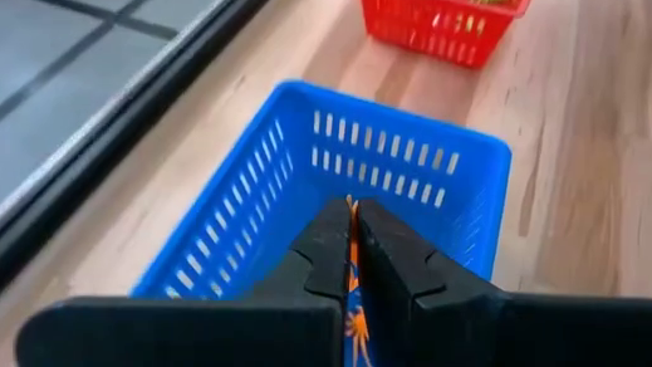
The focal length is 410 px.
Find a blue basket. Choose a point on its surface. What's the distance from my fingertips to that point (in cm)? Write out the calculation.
Where the fingertips would meet: pixel (354, 218), depth ≈ 11.0 cm
Blue basket: pixel (329, 145), depth ≈ 21.9 cm
Forward = object depth − fingertip depth = 21.9 − 11.0 = 10.9 cm
Right of the fingertips ≈ -0.3 cm
Down from the fingertips ≈ -2.0 cm
Straight-line distance = √(forward² + right² + down²) = √(10.9² + (-0.3)² + (-2.0)²) = 11.1 cm
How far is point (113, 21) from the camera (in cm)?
183.4
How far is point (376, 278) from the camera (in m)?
0.079
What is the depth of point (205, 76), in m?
0.298
